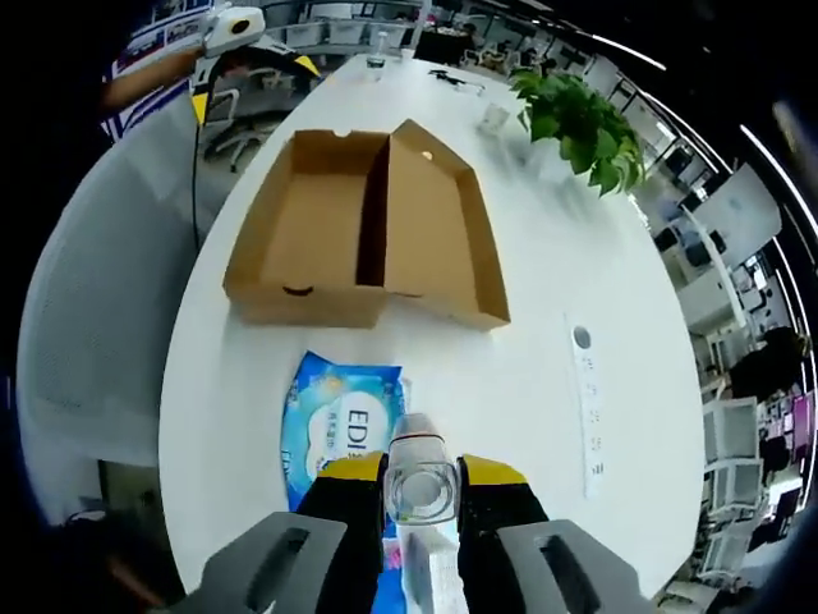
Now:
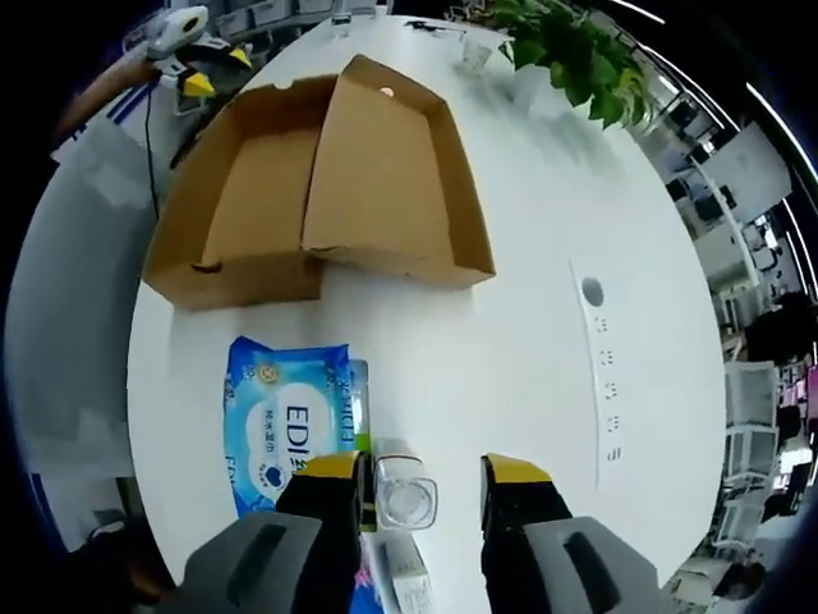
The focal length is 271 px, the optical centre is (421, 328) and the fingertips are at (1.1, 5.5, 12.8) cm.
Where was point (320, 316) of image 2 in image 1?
[375, 341]
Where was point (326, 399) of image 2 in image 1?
[383, 407]
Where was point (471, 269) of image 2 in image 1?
[492, 316]
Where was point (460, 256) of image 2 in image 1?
[483, 305]
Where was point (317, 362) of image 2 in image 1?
[376, 377]
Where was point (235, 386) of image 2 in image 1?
[300, 392]
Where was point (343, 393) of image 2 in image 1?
[399, 402]
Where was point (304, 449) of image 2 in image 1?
[362, 445]
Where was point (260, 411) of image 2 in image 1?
[324, 413]
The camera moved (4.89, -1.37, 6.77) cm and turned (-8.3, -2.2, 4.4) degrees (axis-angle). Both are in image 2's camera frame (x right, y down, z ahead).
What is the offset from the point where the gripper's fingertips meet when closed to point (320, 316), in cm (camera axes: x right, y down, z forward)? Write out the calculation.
In image 1: (375, 341)
Lens distortion: too large to triangulate
Depth by eye ~ 23.5 cm
Right of the camera ~ -9.2 cm
Down from the camera ~ -1.1 cm
Offset = (right, down, depth) - fingertips = (-9.2, -1.1, 23.5) - (1.1, 5.5, 12.8) = (-10.3, -6.6, 10.7) cm
Between the fingers? no
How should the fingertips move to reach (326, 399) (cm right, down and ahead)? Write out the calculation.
In image 1: (383, 407)
Lens distortion: too large to triangulate
Depth by eye ~ 18.8 cm
Right of the camera ~ -7.0 cm
Down from the camera ~ 5.3 cm
Offset = (right, down, depth) - fingertips = (-7.0, 5.3, 18.8) - (1.1, 5.5, 12.8) = (-8.1, -0.2, 6.0) cm
Between the fingers? no
